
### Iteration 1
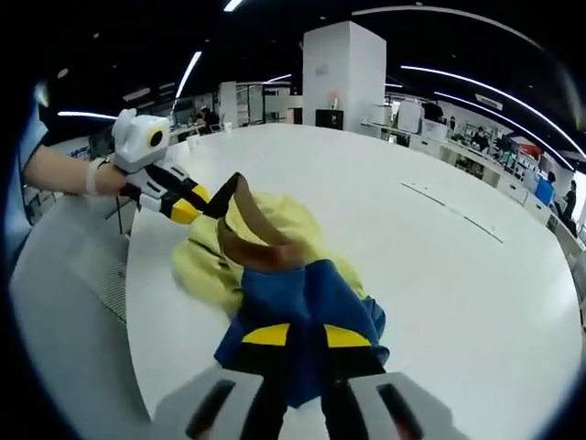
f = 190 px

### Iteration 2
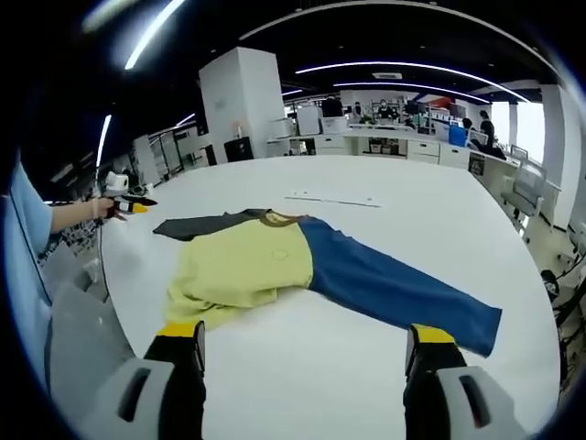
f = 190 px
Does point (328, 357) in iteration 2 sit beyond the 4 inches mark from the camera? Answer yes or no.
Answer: yes
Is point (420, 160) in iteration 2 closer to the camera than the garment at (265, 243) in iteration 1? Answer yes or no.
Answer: no
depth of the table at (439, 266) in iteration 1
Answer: approx. 8.0 inches
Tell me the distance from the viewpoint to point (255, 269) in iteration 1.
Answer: approx. 5.2 inches
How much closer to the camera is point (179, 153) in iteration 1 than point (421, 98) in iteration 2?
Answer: 126.3 inches
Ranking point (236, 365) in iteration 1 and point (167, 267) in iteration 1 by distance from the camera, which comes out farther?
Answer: point (167, 267) in iteration 1
